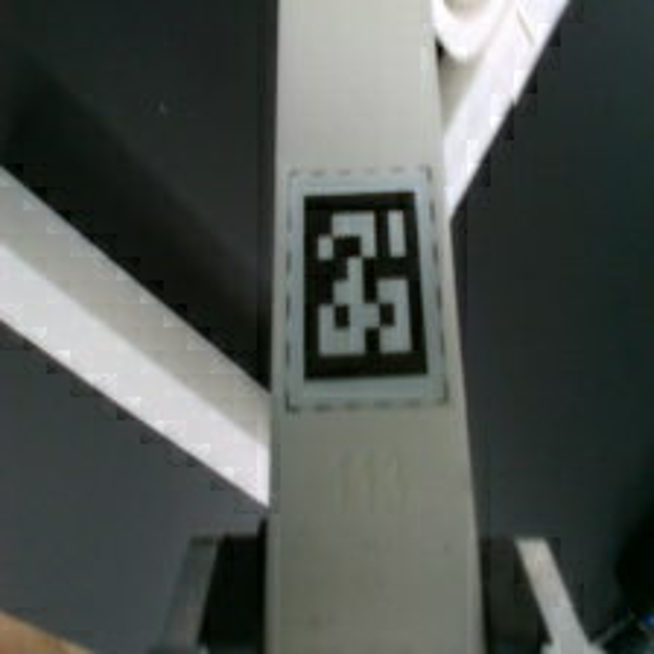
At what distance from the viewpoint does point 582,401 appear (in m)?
0.33

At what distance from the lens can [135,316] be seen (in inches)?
8.76

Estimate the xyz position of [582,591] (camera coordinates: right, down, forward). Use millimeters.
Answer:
(226, 137, 417)

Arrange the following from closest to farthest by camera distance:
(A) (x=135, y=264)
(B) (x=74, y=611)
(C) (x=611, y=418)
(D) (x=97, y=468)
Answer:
1. (A) (x=135, y=264)
2. (D) (x=97, y=468)
3. (B) (x=74, y=611)
4. (C) (x=611, y=418)

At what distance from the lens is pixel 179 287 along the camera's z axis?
24.1 centimetres

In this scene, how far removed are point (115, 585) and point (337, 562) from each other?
279 mm

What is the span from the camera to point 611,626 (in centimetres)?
44.2

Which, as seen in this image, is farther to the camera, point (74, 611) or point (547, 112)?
point (74, 611)

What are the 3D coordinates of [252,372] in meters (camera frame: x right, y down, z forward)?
(-0.046, 0.016, 0.268)

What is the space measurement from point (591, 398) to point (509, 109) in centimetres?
15.9

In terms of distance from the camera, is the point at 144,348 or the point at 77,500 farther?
the point at 77,500

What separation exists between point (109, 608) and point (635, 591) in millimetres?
417

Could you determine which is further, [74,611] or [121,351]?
[74,611]

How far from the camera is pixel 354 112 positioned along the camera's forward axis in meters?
0.09

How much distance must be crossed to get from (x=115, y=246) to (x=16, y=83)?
56mm

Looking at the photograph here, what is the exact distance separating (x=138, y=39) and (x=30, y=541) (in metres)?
0.19

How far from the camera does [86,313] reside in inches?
7.94

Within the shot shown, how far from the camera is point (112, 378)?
214mm

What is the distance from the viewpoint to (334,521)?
0.07 meters

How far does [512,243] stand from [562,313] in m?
0.06

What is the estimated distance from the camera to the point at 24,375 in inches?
9.43

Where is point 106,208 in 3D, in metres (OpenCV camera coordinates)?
(-0.107, -0.030, 0.220)

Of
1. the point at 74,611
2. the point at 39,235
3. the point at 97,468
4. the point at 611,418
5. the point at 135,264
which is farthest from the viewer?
the point at 611,418
